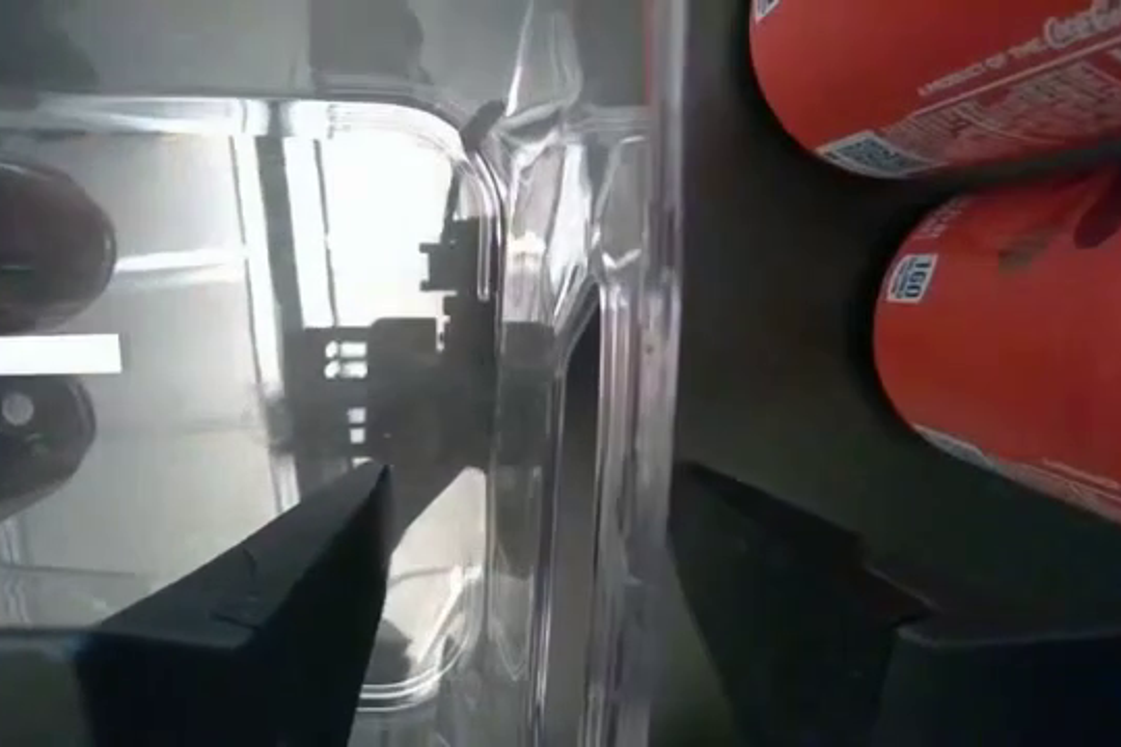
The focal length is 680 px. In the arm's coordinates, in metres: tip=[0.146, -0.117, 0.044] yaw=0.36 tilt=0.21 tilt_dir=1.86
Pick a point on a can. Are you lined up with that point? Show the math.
Can: at (916, 86)
Where the gripper would land: (513, 435)
Offset right in the picture ≈ 0.059 m
Offset up in the picture ≈ 0.065 m
Picture right, in the arm's axes = (cos(yaw), sin(yaw)) = (cos(0.36), sin(0.36)) = (0.936, 0.352)
Picture up, in the arm's axes = (-sin(yaw), cos(yaw)) = (-0.352, 0.936)
Move = offset right × picture right + offset up × picture up = 0.059 × (0.936, 0.352) + 0.065 × (-0.352, 0.936) = (0.032, 0.082) m
Target = tip + move = (0.146, -0.117) + (0.032, 0.082) = (0.178, -0.035) m
Distance to move = √(0.032² + 0.082²) = 0.088 m
Lined up (within 0.02 m)? 0.088 ≥ 0.02, so no
